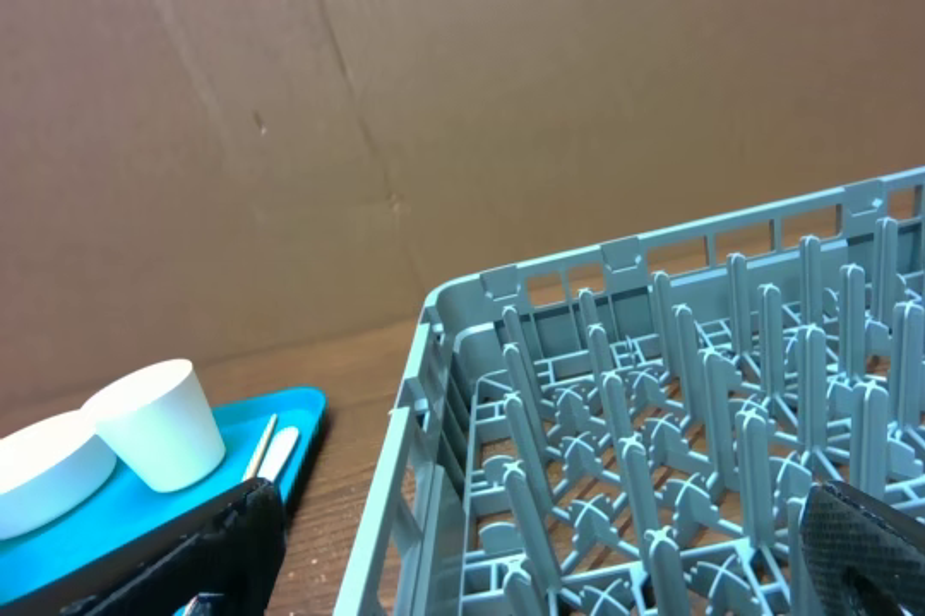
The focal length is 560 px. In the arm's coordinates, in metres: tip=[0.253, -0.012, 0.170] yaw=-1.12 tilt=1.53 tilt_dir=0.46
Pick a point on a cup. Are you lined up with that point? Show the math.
Cup: pixel (149, 411)
Going straight down, the gripper lands: below the image
Offset right in the image ≈ -0.314 m
Offset up in the image ≈ 0.246 m
Image right, in the arm's axes = (cos(yaw), sin(yaw)) = (cos(-1.12), sin(-1.12)) = (0.436, -0.900)
Image up, in the arm's axes = (-sin(yaw), cos(yaw)) = (0.900, 0.436)
Move = offset right · image right + offset up · image up = -0.314 · (0.436, -0.900) + 0.246 · (0.900, 0.436) = (0.084, 0.390) m
Target = tip + move = (0.253, -0.012) + (0.084, 0.390) = (0.337, 0.378) m
Length of the move = √(0.084² + 0.390²) = 0.399 m
Lined up (within 0.02 m)? 0.399 ≥ 0.02, so no
